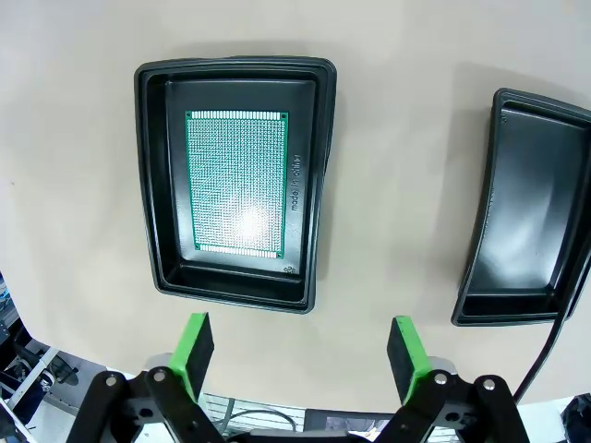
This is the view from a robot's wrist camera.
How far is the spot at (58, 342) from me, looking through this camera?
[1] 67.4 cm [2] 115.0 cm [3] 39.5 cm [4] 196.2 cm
3
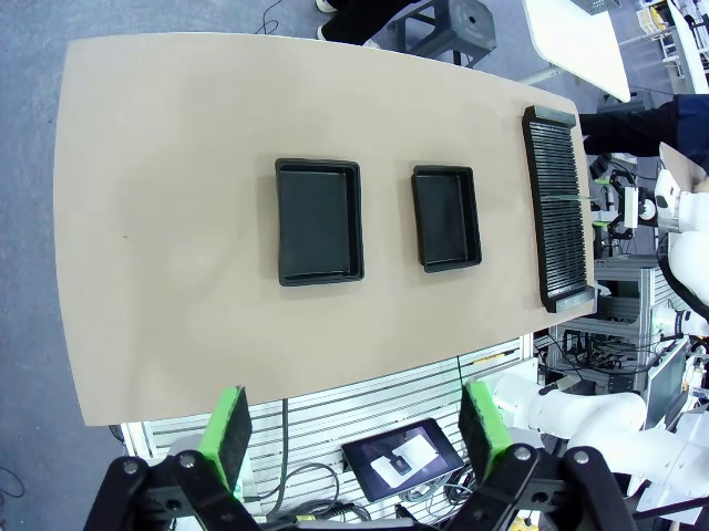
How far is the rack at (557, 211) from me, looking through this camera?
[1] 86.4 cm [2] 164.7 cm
1
